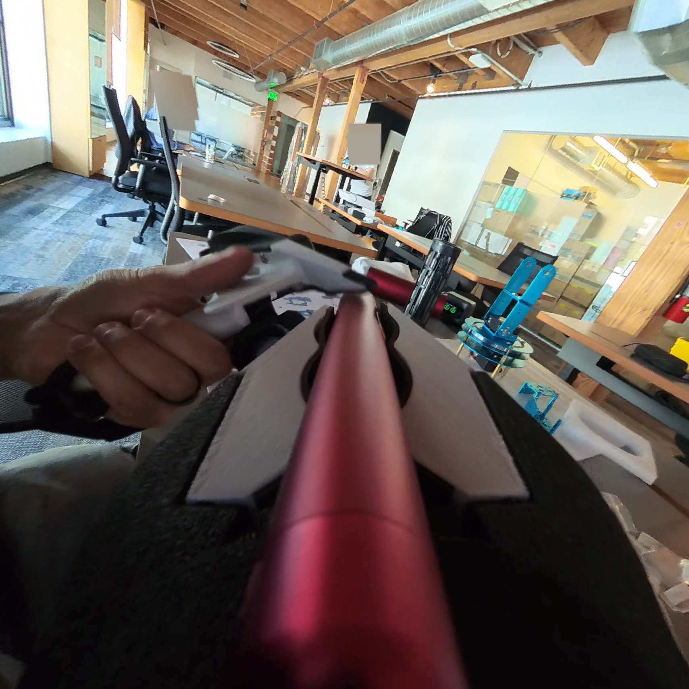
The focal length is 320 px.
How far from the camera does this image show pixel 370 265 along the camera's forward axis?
0.820 m

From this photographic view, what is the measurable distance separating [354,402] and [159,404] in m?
0.157

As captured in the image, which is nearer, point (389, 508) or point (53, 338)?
point (389, 508)

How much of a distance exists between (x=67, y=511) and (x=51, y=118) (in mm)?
4932

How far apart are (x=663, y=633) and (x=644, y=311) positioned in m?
2.821

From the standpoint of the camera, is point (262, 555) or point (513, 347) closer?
point (262, 555)

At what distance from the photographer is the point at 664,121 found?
10.365 feet

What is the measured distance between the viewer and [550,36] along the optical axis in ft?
13.410

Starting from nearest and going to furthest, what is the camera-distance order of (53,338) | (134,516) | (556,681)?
(556,681) → (134,516) → (53,338)

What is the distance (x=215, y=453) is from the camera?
73 millimetres

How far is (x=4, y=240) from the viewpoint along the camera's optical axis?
2.097m

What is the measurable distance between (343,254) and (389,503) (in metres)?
1.431

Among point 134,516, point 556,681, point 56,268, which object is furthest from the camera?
point 56,268

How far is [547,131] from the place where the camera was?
13.993 feet

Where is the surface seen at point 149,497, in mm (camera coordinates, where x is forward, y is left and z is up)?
(65, 37, -30)

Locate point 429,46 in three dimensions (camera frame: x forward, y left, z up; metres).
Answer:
(4.244, -1.159, 3.969)

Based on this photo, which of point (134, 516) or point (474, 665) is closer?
point (474, 665)

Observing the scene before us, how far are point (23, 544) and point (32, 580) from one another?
37 mm

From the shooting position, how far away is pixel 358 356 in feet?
0.273

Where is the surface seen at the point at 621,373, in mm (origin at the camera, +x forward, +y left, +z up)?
(1206, -1084, -114)

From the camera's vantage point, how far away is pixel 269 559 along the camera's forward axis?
0.050 meters

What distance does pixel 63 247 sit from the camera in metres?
2.245

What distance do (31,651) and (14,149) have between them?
4.321 m
